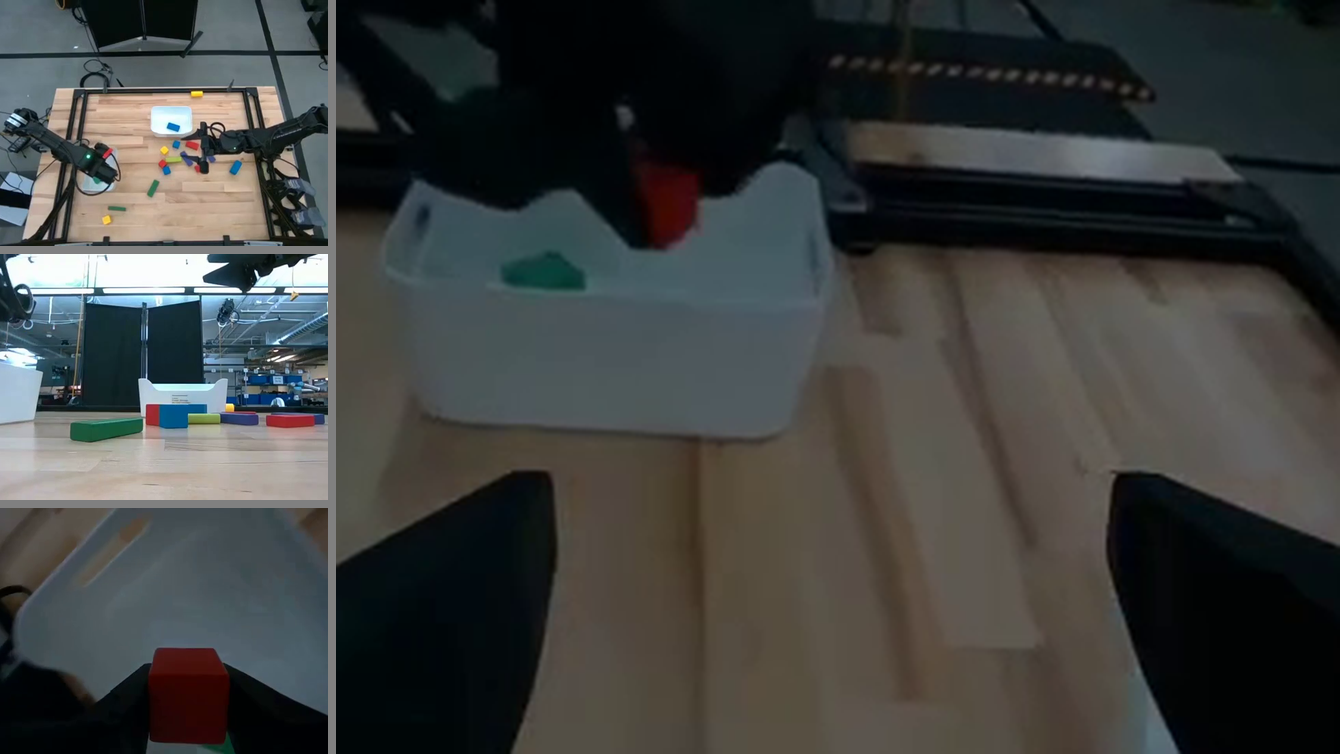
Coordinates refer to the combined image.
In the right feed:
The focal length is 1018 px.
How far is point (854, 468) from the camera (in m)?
0.47
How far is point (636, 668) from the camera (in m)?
0.37
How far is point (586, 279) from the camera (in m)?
0.56
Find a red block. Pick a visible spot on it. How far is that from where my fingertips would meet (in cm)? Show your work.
Where the fingertips would meet: at (843, 513), depth ≈ 10.9 cm
Red block: at (667, 204), depth ≈ 45.3 cm
Forward = object depth − fingertip depth = 45.3 − 10.9 = 34.4 cm
Right of the fingertips ≈ -4.5 cm
Down from the fingertips ≈ -7.9 cm
Distance = √(forward² + right² + down²) = √(34.4² + (-4.5)² + (-7.9)²) = 35.6 cm
